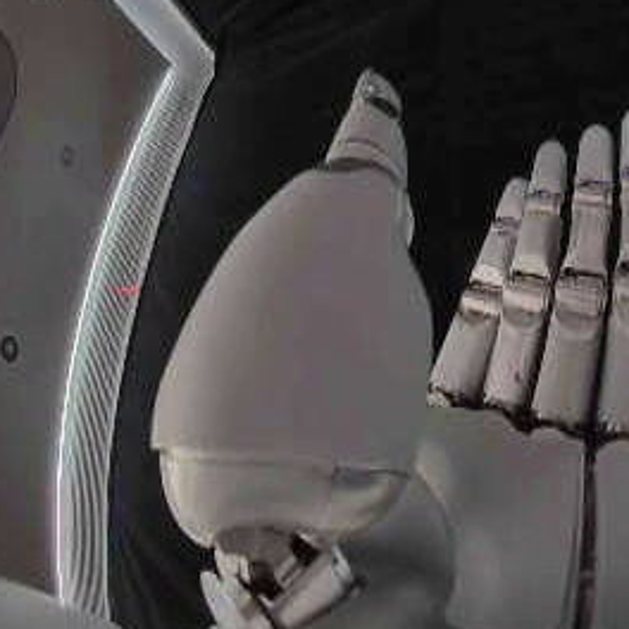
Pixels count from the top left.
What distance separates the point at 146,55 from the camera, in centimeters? ~136.8 centimeters
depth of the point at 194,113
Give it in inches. ~59.6 inches
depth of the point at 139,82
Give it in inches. ~54.3 inches
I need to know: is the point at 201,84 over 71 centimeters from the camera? yes
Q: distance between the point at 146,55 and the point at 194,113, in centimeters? ~36.4 centimeters
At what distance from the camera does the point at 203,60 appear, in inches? ~58.7 inches
